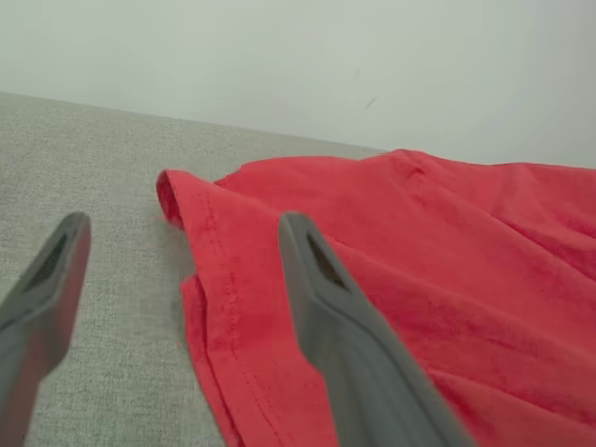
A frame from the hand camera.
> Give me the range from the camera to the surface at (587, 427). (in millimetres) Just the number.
247
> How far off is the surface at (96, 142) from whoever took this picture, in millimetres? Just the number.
328
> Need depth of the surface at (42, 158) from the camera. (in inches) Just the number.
11.3
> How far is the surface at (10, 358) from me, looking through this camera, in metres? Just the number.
0.066
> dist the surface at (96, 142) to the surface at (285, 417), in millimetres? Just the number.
237
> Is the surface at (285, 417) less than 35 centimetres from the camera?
yes
